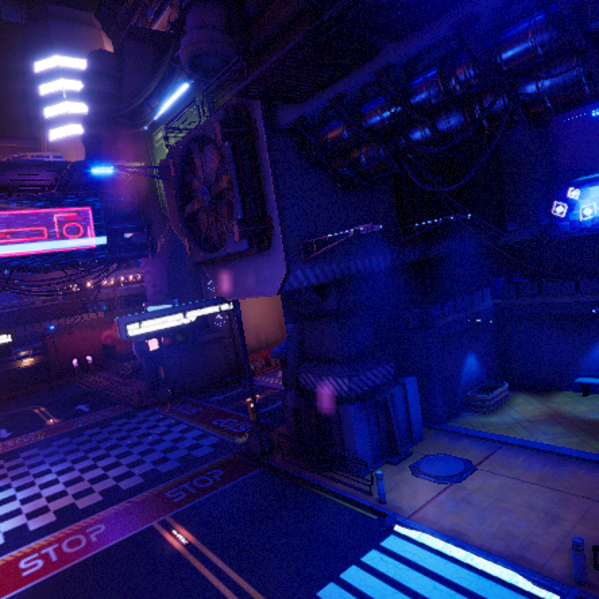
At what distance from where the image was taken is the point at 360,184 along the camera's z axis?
14.5m

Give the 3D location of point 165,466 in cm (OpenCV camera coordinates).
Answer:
(-637, 791, 1943)

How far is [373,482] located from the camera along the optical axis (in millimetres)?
14159

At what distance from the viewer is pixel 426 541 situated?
1179 cm

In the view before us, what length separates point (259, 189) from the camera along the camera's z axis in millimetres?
13358

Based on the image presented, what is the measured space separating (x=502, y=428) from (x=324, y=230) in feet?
36.5

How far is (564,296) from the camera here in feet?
67.3

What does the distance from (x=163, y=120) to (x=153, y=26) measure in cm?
3707

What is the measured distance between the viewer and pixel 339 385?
54.1 feet

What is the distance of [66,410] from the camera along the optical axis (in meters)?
32.6

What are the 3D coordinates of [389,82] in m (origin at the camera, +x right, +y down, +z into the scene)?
(2.04, -4.98, 10.65)

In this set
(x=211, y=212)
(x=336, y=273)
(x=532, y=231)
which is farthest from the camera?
(x=532, y=231)

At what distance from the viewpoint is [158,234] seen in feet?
103

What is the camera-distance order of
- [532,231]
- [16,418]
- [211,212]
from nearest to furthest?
[211,212] → [532,231] → [16,418]

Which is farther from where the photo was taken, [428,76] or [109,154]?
[109,154]

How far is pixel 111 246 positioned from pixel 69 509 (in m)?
19.1

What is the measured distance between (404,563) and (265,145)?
40.5 feet

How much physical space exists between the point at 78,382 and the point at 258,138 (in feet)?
128

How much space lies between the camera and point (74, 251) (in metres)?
28.1

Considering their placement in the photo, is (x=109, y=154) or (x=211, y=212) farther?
(x=109, y=154)

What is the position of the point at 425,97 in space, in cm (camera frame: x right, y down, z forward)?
(297, -477, 1100)

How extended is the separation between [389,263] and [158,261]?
67.7 ft

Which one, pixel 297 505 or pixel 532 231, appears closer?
pixel 297 505
